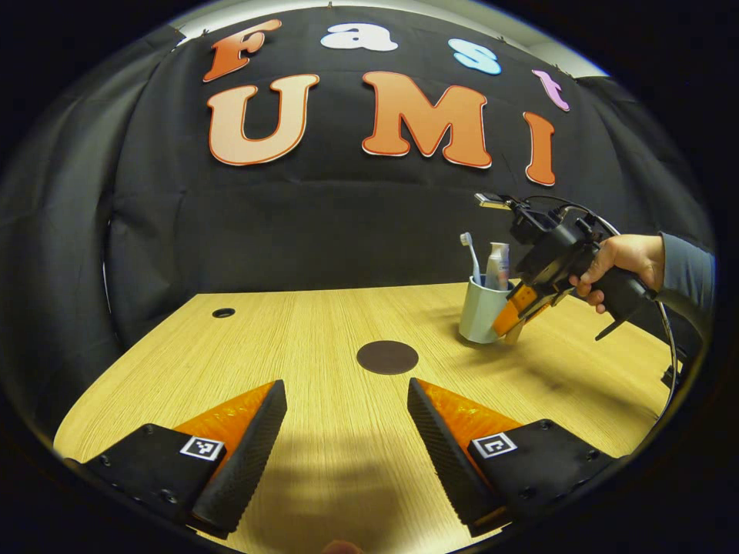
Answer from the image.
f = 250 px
Seen from the camera, point <428, 344> lies at a depth of 0.42 m.
Seen from the camera, point <346, 124> lies at a depth of 0.51 m.
Seen from the camera, point <197, 205> lies at a depth of 0.52 m.
